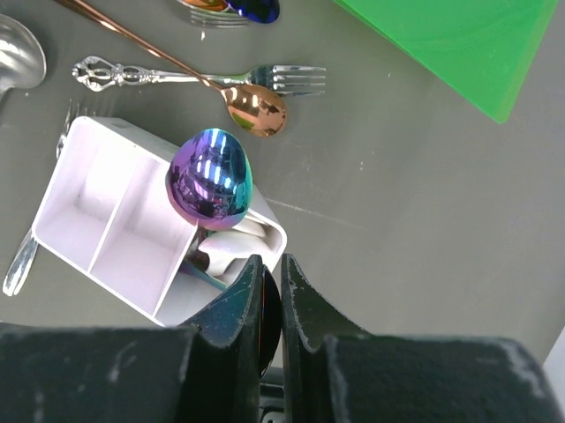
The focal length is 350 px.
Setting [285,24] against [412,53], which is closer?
[412,53]

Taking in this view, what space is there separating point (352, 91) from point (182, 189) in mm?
211

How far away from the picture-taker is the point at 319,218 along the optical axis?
0.347m

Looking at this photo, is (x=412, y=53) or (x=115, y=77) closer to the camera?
(x=412, y=53)

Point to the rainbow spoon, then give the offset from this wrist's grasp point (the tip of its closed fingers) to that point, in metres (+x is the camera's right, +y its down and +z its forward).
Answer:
(210,179), offset (-0.030, -0.037, 0.013)

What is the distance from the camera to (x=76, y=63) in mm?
275

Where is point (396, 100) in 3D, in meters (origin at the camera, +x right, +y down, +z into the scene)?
(0.108, -0.108, 0.326)

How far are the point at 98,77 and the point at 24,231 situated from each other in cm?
15.2

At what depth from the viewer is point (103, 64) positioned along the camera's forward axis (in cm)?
27.8

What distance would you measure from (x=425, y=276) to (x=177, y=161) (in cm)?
32.0

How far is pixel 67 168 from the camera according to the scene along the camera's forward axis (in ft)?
0.798

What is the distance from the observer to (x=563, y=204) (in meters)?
0.389

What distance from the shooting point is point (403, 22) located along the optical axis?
0.709ft

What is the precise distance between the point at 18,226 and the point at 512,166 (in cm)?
48.7

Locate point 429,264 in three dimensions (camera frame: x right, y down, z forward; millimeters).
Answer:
(164, 56, 383)

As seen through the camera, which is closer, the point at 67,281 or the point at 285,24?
the point at 285,24

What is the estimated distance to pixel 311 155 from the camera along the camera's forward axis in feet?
1.074

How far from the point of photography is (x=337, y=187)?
0.341m
